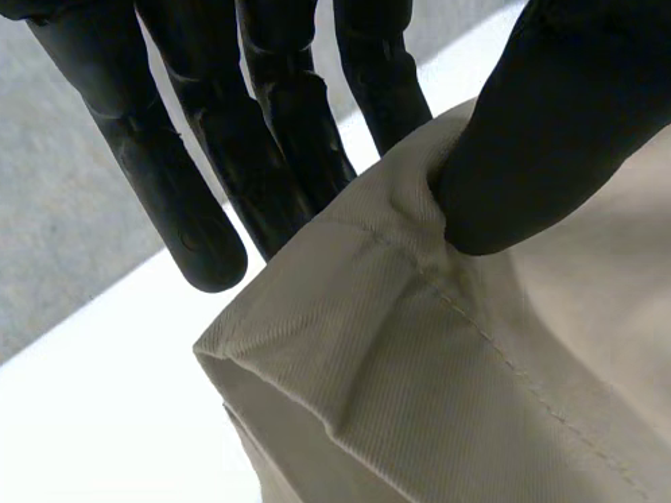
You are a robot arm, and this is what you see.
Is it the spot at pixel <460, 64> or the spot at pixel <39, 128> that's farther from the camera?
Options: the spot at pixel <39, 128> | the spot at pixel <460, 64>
the spot at pixel <460, 64>
